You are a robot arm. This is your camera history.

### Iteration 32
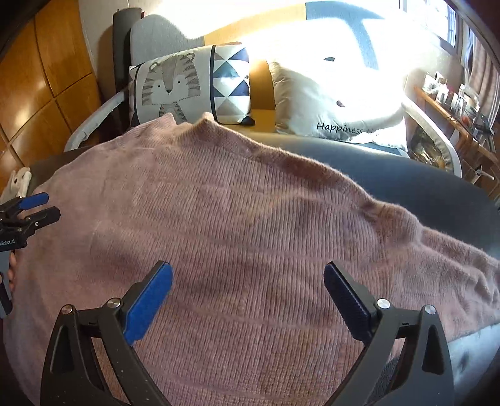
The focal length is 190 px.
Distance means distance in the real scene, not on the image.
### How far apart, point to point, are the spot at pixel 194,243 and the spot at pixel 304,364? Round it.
Approximately 12 centimeters.


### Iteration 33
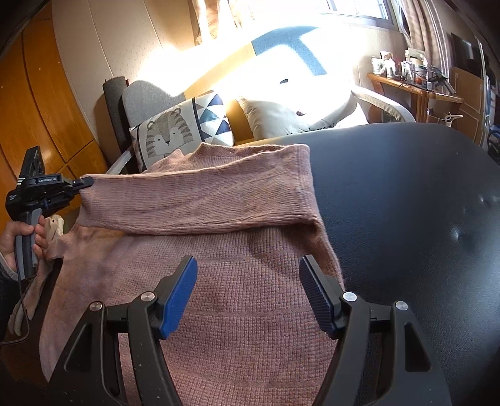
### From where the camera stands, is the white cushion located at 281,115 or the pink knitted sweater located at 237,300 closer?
Looks like the pink knitted sweater.

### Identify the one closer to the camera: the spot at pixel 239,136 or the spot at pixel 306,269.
The spot at pixel 306,269 is closer to the camera.

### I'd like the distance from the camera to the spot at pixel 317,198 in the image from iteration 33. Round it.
Its depth is about 21 centimeters.

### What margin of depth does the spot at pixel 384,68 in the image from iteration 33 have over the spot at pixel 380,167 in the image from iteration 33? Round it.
Roughly 51 centimeters farther from the camera.


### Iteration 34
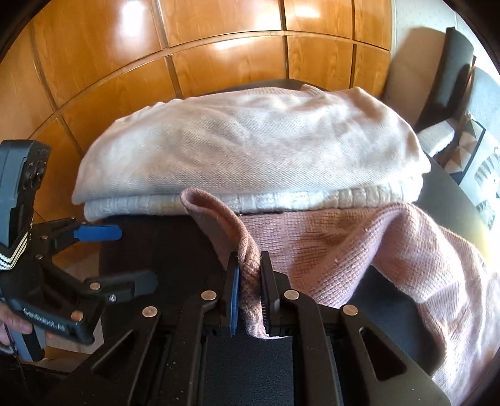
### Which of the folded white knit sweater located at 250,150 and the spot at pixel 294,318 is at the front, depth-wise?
Looks like the spot at pixel 294,318.

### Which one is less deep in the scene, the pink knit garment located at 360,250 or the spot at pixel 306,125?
The pink knit garment located at 360,250, it seems.

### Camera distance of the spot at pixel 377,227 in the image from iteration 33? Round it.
It's about 15 centimeters away.

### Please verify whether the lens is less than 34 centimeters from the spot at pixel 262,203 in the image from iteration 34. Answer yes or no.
Yes


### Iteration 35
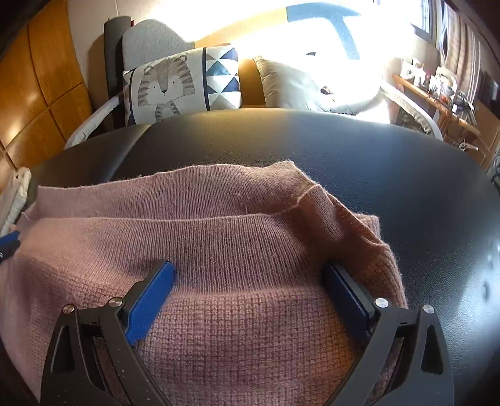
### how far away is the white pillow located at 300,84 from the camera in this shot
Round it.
Close to 53 centimeters.

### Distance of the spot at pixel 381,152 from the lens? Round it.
Depth: 22 centimeters.


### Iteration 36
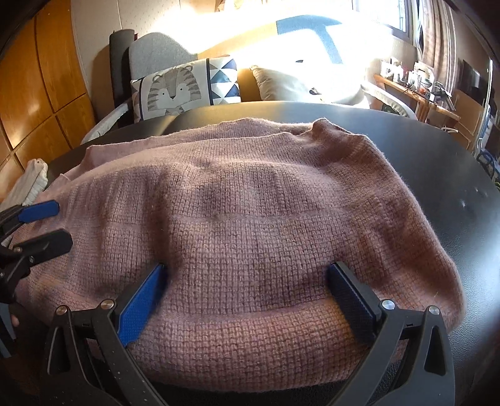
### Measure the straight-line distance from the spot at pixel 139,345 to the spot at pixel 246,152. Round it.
Roughly 16 centimeters.

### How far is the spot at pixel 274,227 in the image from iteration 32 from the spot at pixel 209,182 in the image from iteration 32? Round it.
Straight line: 8 centimeters.

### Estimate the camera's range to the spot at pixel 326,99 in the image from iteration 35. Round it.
About 54 centimeters from the camera.

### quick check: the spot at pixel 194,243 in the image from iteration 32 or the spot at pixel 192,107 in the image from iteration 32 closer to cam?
The spot at pixel 194,243 in the image from iteration 32 is the nearer one.

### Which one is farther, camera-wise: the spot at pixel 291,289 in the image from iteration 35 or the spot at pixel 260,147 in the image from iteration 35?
The spot at pixel 260,147 in the image from iteration 35, it's more distant.

